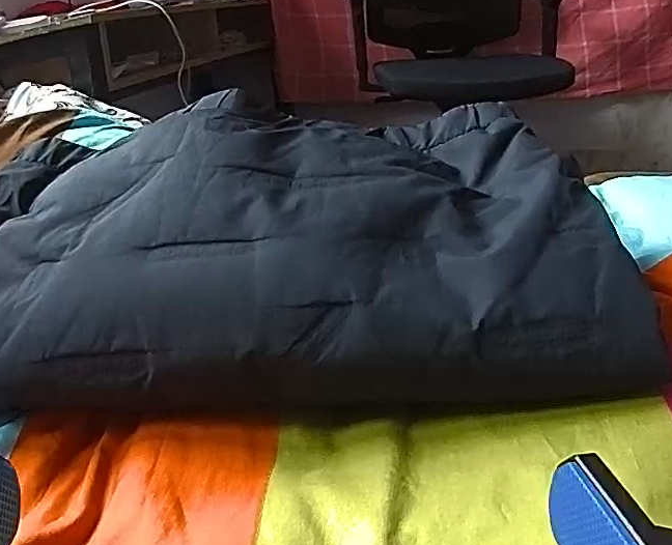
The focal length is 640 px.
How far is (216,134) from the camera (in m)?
0.41

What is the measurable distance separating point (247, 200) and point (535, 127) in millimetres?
1774

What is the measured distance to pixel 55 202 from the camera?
402 millimetres

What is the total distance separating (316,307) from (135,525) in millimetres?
142

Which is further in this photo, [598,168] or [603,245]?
[598,168]

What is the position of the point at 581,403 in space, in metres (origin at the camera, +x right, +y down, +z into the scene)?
(0.127, 0.067, 0.306)

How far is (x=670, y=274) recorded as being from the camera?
46.6 centimetres

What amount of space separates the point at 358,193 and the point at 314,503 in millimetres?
175

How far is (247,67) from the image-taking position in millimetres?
1983

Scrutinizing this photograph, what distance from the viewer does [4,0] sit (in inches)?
47.51

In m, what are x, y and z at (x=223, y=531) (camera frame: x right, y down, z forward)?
(-0.051, 0.122, 0.278)

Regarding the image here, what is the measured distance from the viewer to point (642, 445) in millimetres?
273

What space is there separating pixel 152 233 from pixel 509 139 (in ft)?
0.88

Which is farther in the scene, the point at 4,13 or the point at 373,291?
the point at 4,13

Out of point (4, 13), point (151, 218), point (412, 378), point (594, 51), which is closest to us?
point (412, 378)

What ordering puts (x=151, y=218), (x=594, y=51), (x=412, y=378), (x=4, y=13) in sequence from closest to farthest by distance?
(x=412, y=378), (x=151, y=218), (x=4, y=13), (x=594, y=51)

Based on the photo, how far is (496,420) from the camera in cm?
31.2

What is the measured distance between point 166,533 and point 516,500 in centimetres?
16.4

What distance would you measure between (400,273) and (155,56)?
1096 millimetres

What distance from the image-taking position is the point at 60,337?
0.33m

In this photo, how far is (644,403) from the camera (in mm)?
296

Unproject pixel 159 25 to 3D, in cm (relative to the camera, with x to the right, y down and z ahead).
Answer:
(-36.4, -51.9, 122.0)

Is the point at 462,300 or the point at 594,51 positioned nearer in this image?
the point at 462,300
